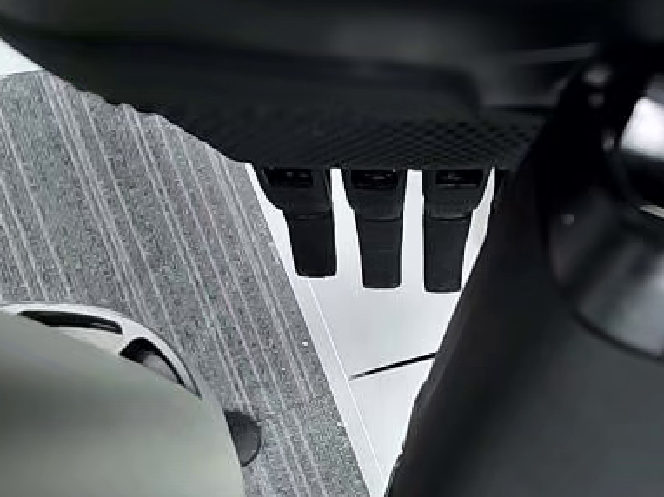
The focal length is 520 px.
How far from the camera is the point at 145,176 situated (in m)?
0.630

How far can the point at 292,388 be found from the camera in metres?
0.588

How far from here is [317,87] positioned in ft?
0.176

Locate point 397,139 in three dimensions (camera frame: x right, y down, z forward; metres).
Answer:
(0.009, -0.014, 0.071)

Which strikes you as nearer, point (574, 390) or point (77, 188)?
point (574, 390)

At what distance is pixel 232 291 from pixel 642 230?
0.590 m

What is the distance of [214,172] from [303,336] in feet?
0.699

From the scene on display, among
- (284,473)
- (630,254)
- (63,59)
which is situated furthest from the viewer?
(284,473)

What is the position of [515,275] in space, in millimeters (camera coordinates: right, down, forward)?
(16, 2, 43)

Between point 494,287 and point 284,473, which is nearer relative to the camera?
point 494,287

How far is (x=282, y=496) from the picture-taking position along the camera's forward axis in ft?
1.813

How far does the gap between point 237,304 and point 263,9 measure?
22.55 inches

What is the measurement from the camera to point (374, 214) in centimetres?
13.2

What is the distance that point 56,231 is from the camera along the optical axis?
1.962ft

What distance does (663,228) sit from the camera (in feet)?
0.117

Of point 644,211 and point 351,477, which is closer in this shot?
point 644,211

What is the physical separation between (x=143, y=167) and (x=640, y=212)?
642mm

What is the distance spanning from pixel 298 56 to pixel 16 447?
93mm

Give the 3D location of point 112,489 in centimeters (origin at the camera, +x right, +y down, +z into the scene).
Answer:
(-4.5, 5.0, 11.0)

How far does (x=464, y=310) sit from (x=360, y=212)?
0.272 feet

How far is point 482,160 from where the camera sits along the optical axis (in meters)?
0.075

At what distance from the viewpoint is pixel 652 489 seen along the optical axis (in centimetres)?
4.7

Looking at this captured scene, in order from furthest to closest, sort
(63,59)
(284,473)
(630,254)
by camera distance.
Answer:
(284,473), (63,59), (630,254)
